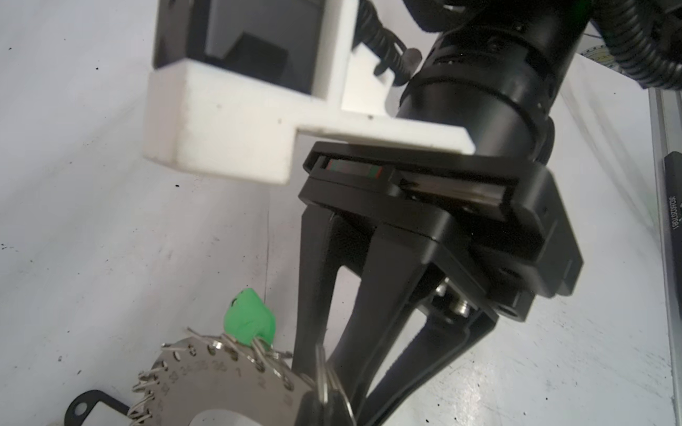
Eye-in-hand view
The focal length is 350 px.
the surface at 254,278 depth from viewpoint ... 25 centimetres
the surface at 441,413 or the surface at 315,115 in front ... the surface at 315,115
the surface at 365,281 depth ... 12 centimetres
